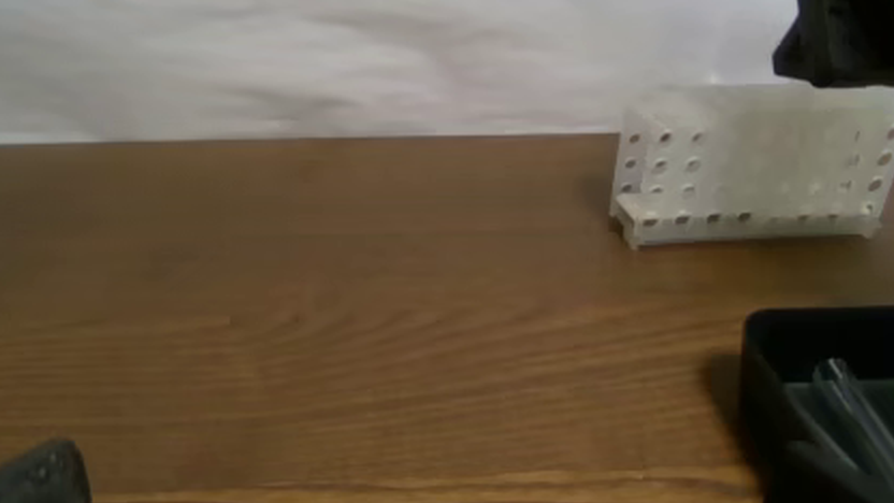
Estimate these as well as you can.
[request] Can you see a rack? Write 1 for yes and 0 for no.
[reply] 1
